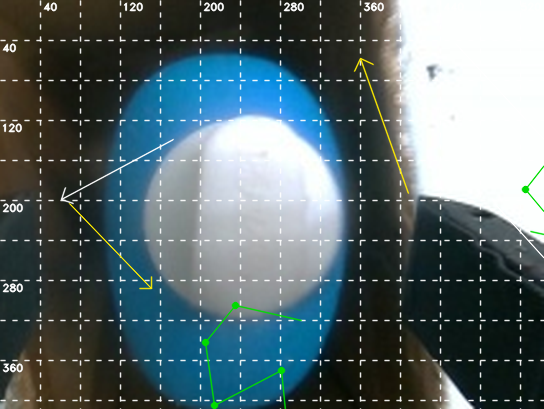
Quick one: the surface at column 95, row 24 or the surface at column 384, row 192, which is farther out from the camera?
The surface at column 95, row 24.
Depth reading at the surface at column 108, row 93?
25.7 cm.
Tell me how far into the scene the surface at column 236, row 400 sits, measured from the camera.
13.0 cm.
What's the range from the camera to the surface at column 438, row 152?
29.7 cm.
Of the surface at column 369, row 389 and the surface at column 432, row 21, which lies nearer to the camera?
The surface at column 369, row 389.
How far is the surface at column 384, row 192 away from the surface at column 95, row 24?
11.7 cm.
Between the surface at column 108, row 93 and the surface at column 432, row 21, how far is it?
16.3 cm.
